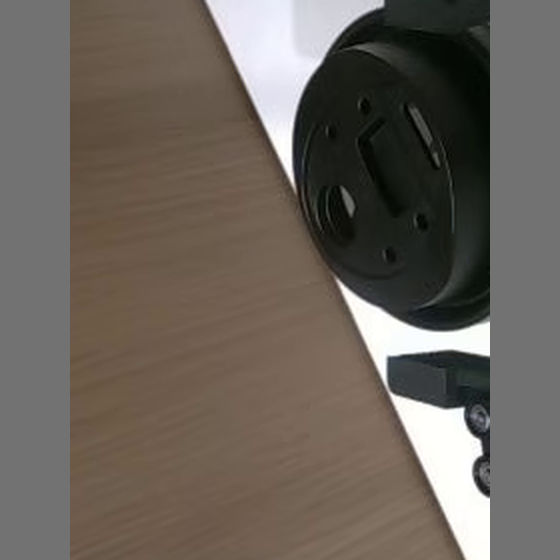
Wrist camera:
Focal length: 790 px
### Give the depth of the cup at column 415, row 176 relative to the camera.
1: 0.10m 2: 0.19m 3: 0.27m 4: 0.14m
2

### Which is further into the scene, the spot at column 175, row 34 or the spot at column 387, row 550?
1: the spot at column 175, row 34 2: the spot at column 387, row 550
1

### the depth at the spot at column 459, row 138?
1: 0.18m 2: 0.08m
1

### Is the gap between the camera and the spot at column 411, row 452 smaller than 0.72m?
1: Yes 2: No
1

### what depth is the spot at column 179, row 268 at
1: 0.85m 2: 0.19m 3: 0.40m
3

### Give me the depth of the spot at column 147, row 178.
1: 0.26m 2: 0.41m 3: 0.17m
2

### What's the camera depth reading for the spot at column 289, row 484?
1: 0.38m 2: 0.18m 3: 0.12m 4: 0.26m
1

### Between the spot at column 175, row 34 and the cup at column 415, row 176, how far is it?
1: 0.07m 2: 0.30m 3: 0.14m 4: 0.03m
2

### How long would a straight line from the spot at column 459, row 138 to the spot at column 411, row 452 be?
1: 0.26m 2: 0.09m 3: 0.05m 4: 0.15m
1

